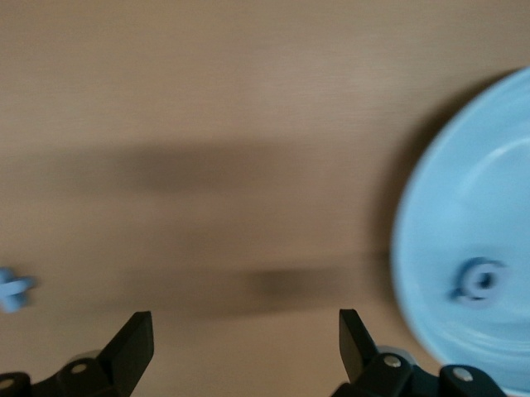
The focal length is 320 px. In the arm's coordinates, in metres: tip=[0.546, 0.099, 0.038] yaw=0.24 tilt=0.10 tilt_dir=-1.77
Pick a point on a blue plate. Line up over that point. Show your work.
Blue plate: at (460, 240)
Where the gripper would land: (252, 278)
Gap right in the image ≈ 0.127 m
Gap up in the image ≈ 0.027 m
Image right, in the arm's axes = (cos(yaw), sin(yaw)) = (cos(0.24), sin(0.24)) = (0.971, 0.238)
Image up, in the arm's axes = (-sin(yaw), cos(yaw)) = (-0.238, 0.971)
Move = gap right × image right + gap up × image up = 0.127 × (0.971, 0.238) + 0.027 × (-0.238, 0.971) = (0.117, 0.056) m
New position = tip + move = (0.546, 0.099) + (0.117, 0.056) = (0.663, 0.155) m
Length of the move = √(0.117² + 0.056²) = 0.130 m
Lined up to begin with (within 0.02 m)? 0.130 ≥ 0.02, so no
